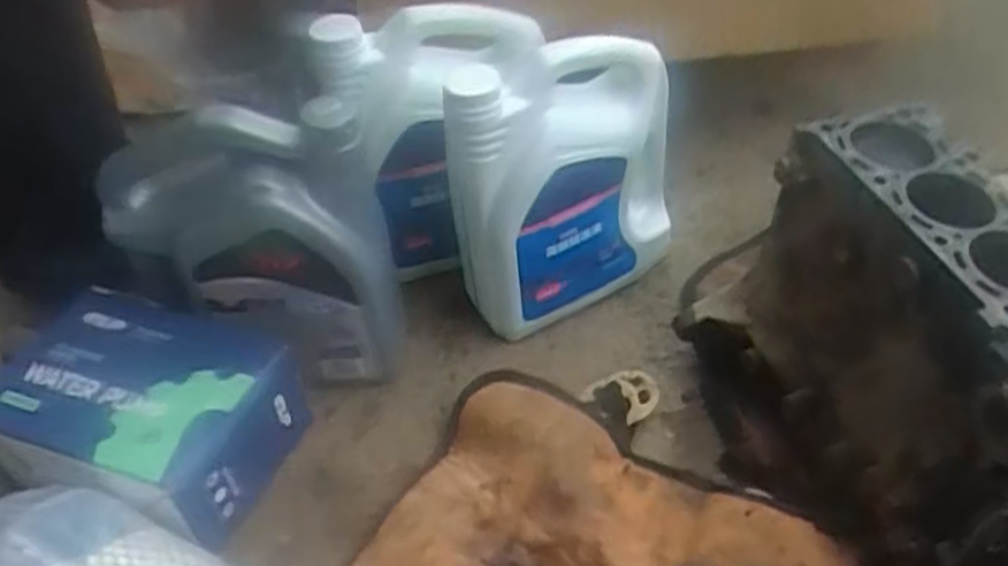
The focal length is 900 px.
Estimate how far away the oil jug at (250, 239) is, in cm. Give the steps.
Opposite edges: (107, 237), (389, 237)
Physical size ≈ 26.6 cm
Apparent size = 389 - 107 = 282 px
Depth = focal length * physical size / apparent size = 900 * 26.6 / 282 = 84.9 cm
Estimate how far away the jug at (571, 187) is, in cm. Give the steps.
Opposite edges: (555, 41), (555, 322)
Physical size ≈ 27.1 cm
Apparent size = 322 - 41 = 281 px
Depth = focal length * physical size / apparent size = 900 * 27.1 / 281 = 86.8 cm
